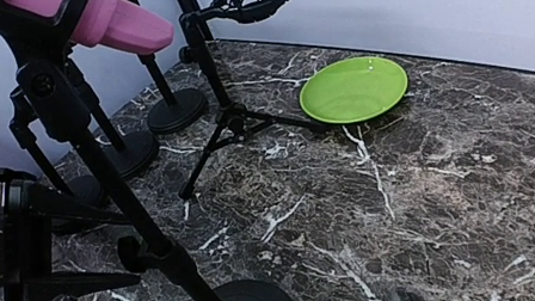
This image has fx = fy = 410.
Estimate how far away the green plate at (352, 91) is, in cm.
56.0
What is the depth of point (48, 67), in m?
0.173
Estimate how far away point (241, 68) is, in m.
0.742
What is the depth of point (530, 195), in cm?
31.8
